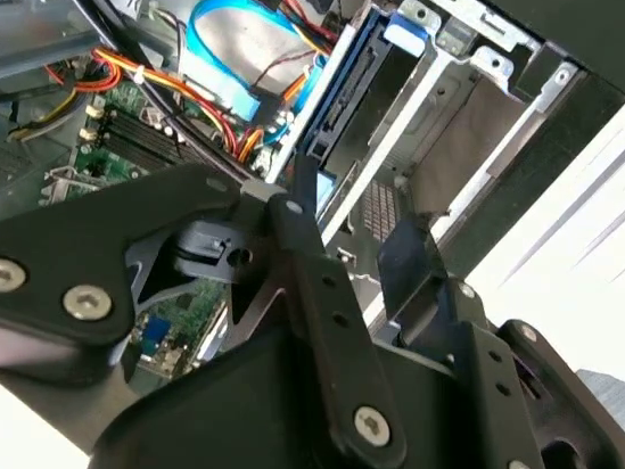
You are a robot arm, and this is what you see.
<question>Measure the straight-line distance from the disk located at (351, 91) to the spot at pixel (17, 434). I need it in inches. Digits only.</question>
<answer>6.7</answer>
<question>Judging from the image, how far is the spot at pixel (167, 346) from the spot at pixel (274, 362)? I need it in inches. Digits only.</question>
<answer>16.6</answer>
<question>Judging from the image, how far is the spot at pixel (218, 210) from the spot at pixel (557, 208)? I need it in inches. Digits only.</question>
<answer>13.9</answer>
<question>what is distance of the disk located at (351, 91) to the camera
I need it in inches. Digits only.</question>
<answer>7.7</answer>
